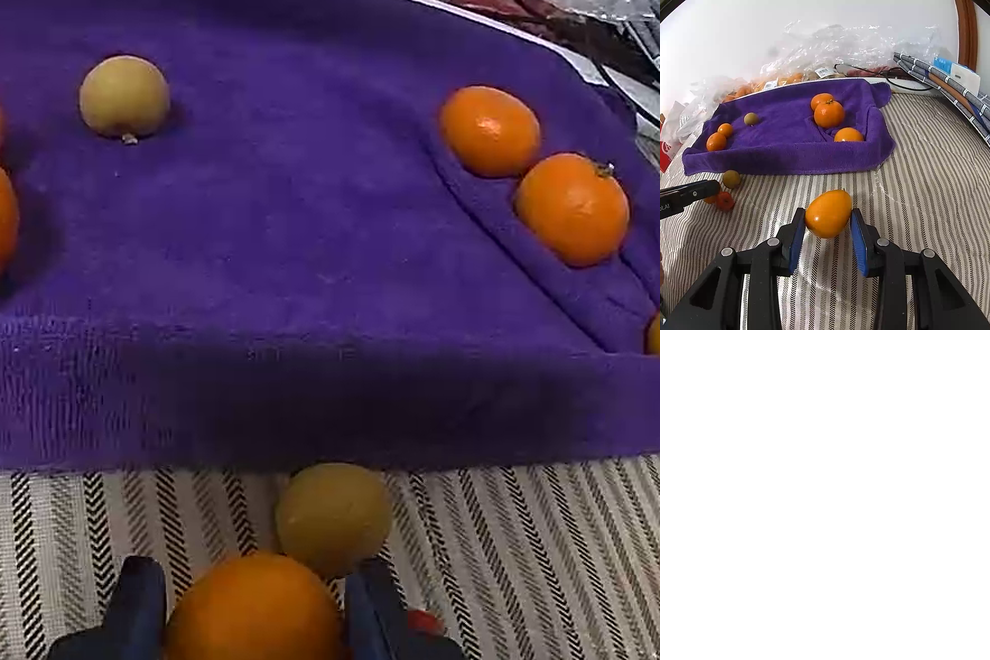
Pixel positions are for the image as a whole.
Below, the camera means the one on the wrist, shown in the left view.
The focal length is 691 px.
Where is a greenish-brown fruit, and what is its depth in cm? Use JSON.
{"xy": [333, 519], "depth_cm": 13.5}
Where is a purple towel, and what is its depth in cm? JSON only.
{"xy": [221, 252], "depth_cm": 18.7}
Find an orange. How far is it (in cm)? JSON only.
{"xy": [251, 640], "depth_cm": 10.9}
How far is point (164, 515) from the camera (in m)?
0.146
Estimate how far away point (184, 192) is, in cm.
19.7
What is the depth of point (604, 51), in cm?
36.5
